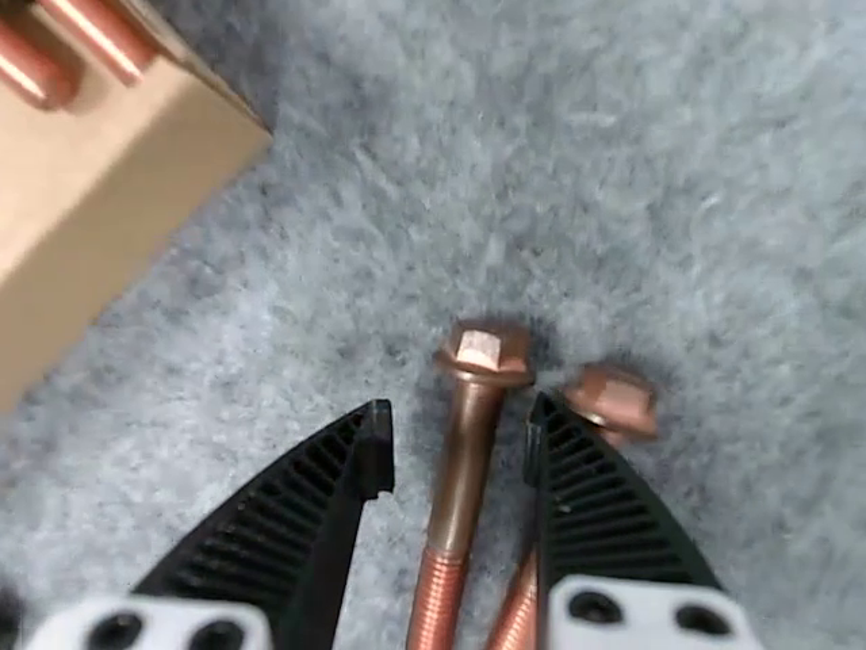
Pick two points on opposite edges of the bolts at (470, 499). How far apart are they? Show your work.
Actual size ≈ 6.1 cm
Edge pixels: (460, 604), (489, 321)
Size in pixels = sqrt((489 - 460)^2 + (604 - 321)^2) = 284 px
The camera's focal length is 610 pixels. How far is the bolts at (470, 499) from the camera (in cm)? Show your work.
Depth = focal length * actual size / size in pixels = 610 * 6.1 / 284 = 13.1 cm
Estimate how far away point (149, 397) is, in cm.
13.8
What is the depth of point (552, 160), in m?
0.122
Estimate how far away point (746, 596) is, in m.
0.127
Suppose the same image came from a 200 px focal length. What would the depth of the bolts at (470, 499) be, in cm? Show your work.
Depth = focal length * actual size / size in pixels = 200 * 6.1 / 284 = 4.3 cm
